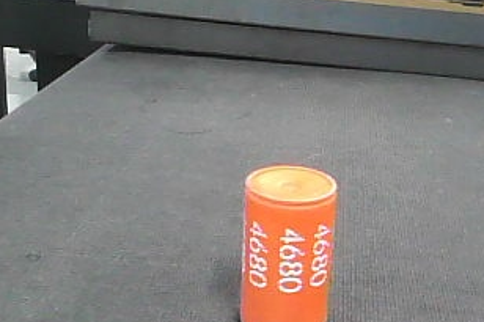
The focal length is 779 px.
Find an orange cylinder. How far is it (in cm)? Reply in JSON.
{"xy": [286, 250], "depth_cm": 37.2}
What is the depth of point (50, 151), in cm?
62.3
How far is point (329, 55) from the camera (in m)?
0.916
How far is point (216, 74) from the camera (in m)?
0.852
